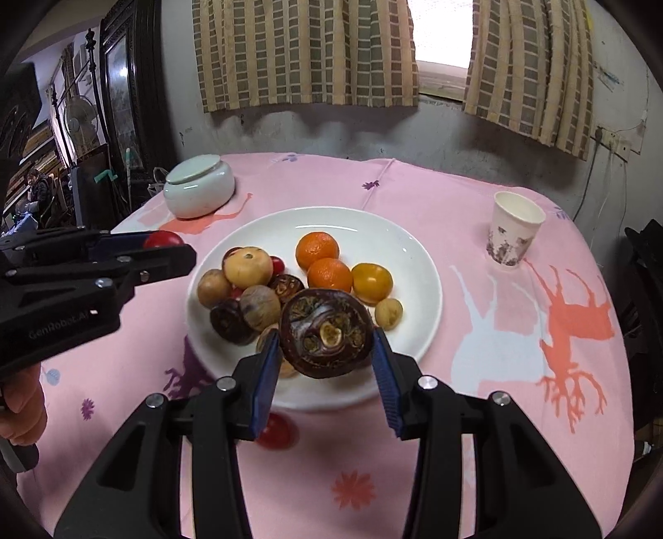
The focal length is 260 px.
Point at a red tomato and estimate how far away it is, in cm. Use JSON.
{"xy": [162, 238], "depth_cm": 12.7}
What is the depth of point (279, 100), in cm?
83.9
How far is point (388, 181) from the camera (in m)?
0.42
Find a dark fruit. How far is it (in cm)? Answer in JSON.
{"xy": [325, 328], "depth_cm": 10.8}
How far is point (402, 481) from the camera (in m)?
0.13
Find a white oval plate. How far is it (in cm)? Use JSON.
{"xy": [364, 236], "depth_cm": 31.1}
